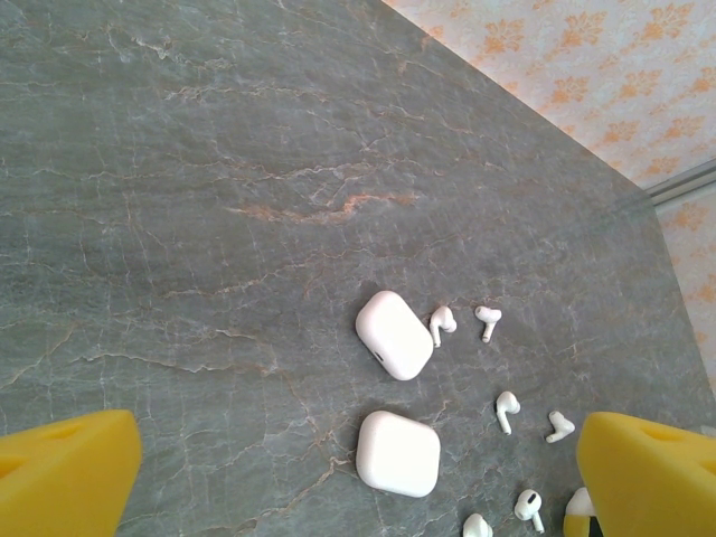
Is the cream charging case @ (x=388, y=327) too wide for a parallel gripper with a 0.08 m stroke?
1. Yes
2. No
2.
In which horizontal direction must the stray earbud @ (x=508, y=403) be translated to be centred in the frame?
1. left
2. right
1.
left or right: which way does the stray earbud @ (x=508, y=403) go to reach the cream charging case @ (x=388, y=327)?
1. left
2. right
1.
To reach the white charging case @ (x=398, y=448), does the stray earbud @ (x=508, y=403) need to go left or right, judging by the image?
1. right
2. left
2.
Express, in the camera's frame, the shift needed to bring the white earbud @ (x=441, y=319) to the location of the stray earbud @ (x=508, y=403): left/right, up/down, forward/back.
1. right 0.06 m, down 0.07 m, forward 0.01 m
2. left 0.06 m, down 0.07 m, forward 0.01 m
3. right 0.06 m, up 0.07 m, forward 0.01 m
4. left 0.06 m, up 0.07 m, forward 0.01 m
1.
